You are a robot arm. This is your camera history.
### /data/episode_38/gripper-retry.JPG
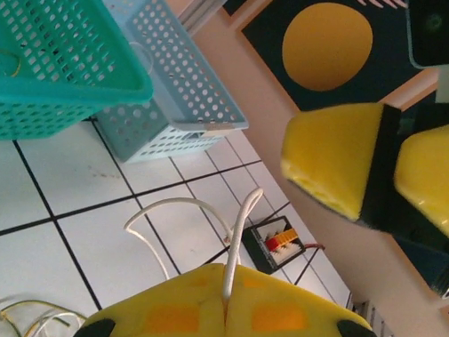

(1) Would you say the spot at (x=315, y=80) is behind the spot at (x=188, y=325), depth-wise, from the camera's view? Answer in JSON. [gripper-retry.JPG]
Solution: {"answer": true}
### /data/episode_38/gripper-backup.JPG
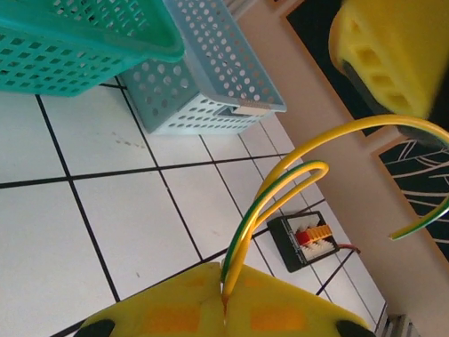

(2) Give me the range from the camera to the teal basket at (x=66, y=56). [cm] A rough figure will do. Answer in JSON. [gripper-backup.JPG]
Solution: {"answer_cm": 23}
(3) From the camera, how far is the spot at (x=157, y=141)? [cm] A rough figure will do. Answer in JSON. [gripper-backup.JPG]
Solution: {"answer_cm": 37}
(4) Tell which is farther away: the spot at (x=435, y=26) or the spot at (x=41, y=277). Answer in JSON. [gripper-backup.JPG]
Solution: {"answer": "spot at (x=41, y=277)"}
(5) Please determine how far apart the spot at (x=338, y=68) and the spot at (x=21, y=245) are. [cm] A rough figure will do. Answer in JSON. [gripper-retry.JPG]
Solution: {"answer_cm": 64}
